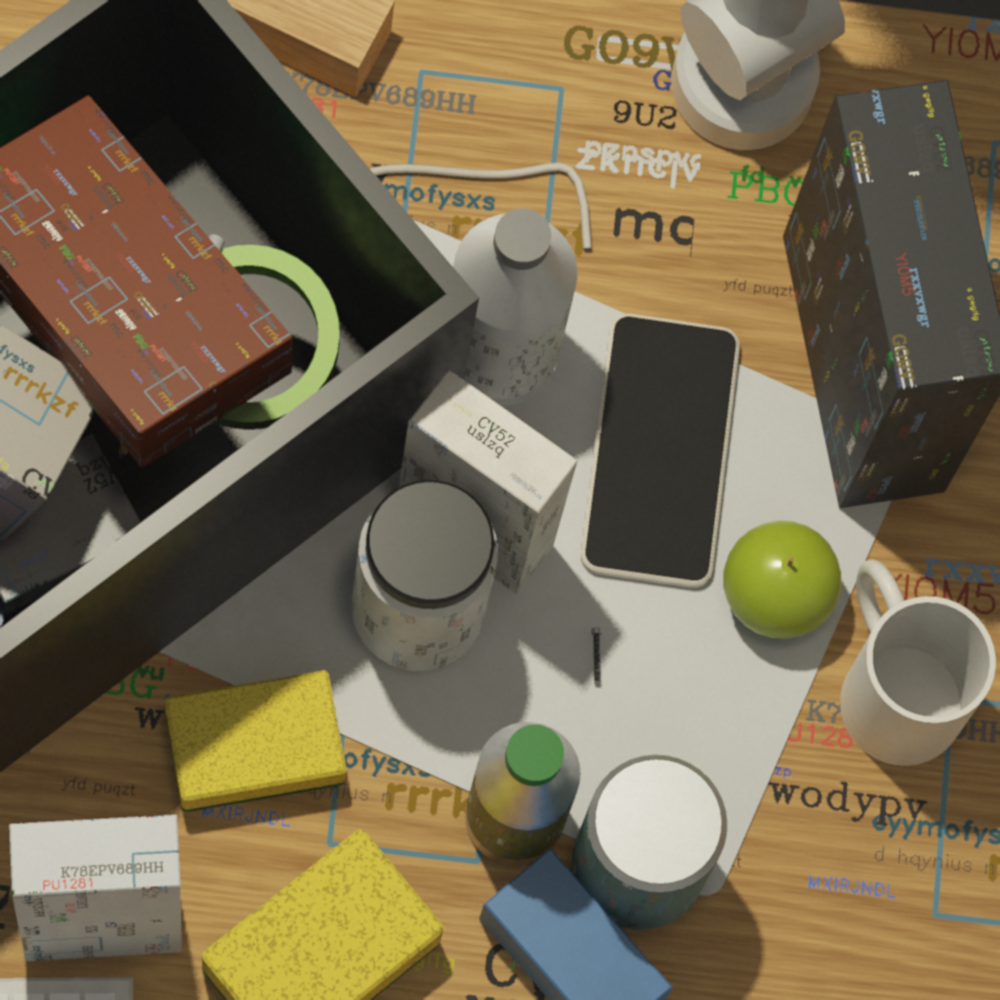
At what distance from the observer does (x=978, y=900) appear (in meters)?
2.40

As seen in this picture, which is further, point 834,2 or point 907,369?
point 834,2

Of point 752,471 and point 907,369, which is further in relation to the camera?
point 752,471

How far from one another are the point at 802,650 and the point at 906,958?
182 mm

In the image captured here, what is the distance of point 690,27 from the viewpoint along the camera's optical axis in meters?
2.44

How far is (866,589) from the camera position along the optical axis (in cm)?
239.9

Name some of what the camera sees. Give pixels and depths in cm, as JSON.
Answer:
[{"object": "bolt", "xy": [596, 654], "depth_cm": 241.5}, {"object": "box", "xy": [492, 471], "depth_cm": 227.7}]

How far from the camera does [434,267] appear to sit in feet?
7.37

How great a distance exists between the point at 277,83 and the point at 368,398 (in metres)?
0.17

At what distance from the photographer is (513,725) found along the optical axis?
229.3 cm

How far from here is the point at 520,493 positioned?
7.463ft

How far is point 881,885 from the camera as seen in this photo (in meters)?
2.39

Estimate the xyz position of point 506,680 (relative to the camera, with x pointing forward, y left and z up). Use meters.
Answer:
(2.412, -0.004, -0.100)

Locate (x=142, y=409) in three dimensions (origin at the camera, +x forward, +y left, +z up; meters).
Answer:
(2.206, 0.182, 0.046)

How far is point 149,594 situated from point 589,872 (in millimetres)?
279

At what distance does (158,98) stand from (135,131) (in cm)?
3.0

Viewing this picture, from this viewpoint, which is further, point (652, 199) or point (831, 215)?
point (652, 199)

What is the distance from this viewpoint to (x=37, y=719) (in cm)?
233.4
